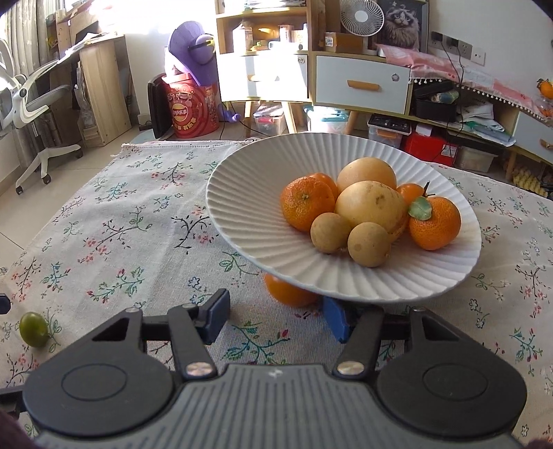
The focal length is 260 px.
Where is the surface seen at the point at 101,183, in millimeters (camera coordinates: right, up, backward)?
(-232, 68, -285)

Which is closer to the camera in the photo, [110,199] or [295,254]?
[295,254]

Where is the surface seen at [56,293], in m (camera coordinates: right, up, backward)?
(-0.193, -0.052, -0.163)

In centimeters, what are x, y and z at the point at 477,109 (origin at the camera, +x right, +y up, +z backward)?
(86.3, 52.9, -73.6)

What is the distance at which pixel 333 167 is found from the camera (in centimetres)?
24.3

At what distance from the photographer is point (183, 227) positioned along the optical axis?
214mm

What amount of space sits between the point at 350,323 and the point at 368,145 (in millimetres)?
219

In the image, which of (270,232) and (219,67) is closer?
(270,232)

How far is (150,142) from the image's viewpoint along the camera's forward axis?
0.381m

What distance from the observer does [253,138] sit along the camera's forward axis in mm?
1104

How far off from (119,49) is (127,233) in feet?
5.796

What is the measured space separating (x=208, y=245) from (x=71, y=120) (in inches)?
76.56

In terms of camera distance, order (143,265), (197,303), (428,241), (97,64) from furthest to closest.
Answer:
(97,64) > (143,265) > (197,303) > (428,241)

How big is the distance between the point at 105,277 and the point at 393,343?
21.8cm

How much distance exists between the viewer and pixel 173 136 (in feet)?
4.037

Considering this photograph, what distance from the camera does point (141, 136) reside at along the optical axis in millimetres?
1275

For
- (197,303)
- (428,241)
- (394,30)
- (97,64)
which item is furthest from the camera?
(97,64)

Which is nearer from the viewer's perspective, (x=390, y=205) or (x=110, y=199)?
(x=390, y=205)

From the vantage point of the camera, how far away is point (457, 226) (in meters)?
0.132

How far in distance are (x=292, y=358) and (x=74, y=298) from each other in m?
0.178

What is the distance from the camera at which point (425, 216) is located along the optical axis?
0.136 meters

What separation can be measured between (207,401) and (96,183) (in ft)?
1.148

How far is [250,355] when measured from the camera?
13.7cm
